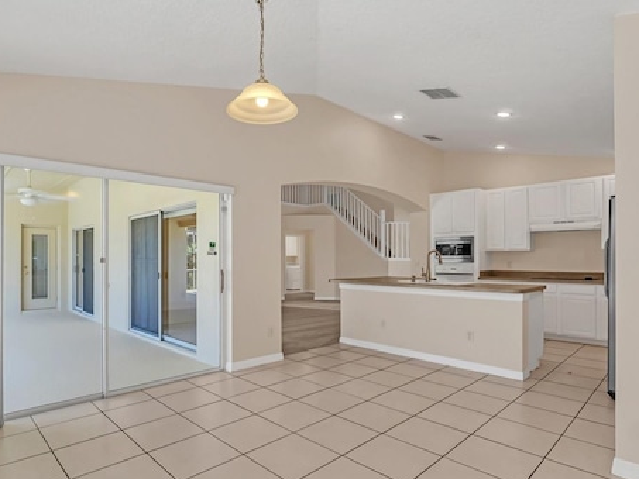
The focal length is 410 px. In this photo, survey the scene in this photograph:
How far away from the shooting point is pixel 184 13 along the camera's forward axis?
2.98 meters

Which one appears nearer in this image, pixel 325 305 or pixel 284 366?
pixel 284 366

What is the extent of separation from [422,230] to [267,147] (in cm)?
393

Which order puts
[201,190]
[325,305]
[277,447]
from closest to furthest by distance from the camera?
[277,447] < [201,190] < [325,305]

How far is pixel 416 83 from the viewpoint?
4627 mm

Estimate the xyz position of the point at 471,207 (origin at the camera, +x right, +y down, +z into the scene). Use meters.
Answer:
(2.58, -0.53, 7.38)

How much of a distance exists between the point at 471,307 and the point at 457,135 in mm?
2977

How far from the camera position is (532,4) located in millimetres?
2952

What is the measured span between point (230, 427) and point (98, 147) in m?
2.78

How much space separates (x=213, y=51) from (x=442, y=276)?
561cm

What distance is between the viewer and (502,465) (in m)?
2.70

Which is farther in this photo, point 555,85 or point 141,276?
point 141,276

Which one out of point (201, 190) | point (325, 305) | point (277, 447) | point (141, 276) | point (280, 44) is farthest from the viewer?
point (325, 305)

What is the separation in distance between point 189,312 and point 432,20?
425cm

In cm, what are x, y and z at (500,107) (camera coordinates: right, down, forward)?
(210, -154, 514)

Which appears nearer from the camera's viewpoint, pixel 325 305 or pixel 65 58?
pixel 65 58

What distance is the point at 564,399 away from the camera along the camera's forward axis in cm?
402

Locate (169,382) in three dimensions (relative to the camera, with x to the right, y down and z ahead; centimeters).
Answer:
(-162, 155, 430)

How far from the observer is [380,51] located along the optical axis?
3877mm

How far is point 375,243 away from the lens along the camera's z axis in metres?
11.0

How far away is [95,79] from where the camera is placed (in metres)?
3.74

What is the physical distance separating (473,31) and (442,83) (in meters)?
1.16

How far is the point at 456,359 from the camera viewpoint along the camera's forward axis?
509cm
